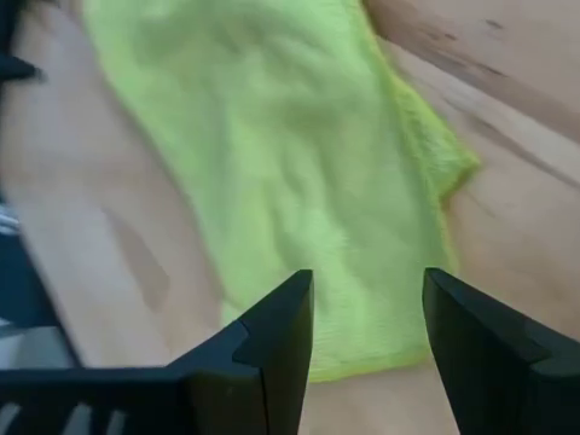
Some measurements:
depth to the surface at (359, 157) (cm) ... 17.1
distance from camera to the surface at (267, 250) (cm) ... 20.6
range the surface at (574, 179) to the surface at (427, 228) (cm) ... 5.3
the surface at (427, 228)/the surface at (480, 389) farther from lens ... surface at (427, 228)
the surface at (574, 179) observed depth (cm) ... 11.8
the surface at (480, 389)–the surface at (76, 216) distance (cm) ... 35.0
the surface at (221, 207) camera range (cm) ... 22.9
